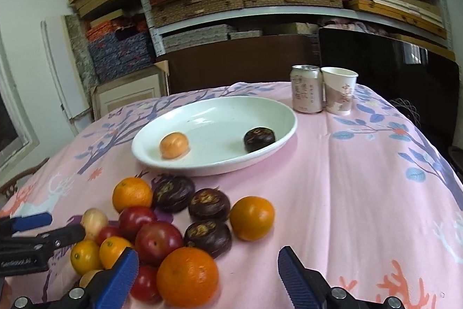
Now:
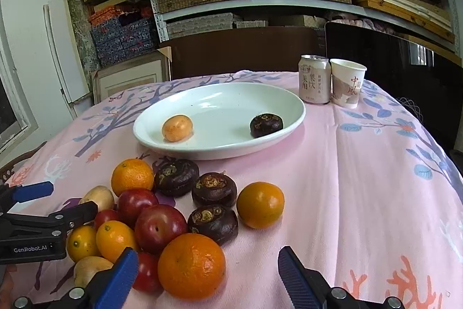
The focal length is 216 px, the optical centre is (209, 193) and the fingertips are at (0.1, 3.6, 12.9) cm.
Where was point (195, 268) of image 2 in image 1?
[190, 279]
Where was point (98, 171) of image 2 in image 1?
[100, 189]
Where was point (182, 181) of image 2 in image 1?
[179, 198]
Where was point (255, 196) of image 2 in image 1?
[245, 211]
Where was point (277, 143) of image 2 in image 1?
[270, 156]
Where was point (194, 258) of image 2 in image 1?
[189, 269]
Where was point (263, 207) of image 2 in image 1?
[254, 220]
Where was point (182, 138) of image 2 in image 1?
[179, 155]
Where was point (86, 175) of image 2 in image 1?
[88, 193]
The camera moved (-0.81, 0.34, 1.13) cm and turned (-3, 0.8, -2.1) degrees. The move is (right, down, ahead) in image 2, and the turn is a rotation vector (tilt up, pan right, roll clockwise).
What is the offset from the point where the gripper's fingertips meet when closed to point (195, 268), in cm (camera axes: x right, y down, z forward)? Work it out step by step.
Match in image 1: (190, 279)
Lens distortion: too large to triangulate
Depth ≈ 12.1 cm
Right of the camera ≈ -0.8 cm
Down from the camera ≈ 4.4 cm
From the fingertips = (right, down, depth) − fingertips = (-0.8, 4.4, 12.1) − (0.1, 3.6, 12.9) = (-0.9, 0.8, -0.8) cm
Would the fingertips close on that exact spot? yes
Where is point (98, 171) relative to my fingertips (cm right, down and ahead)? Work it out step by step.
Match in image 1: (100, 189)
Lens distortion: too large to triangulate
Depth ≈ 29.0 cm
Right of the camera ≈ -16.5 cm
Down from the camera ≈ -3.3 cm
From the fingertips = (right, down, depth) − fingertips = (-16.5, -3.3, 29.0) − (0.1, 3.6, 12.9) = (-16.6, -6.9, 16.1) cm
Would the fingertips close on that exact spot? no
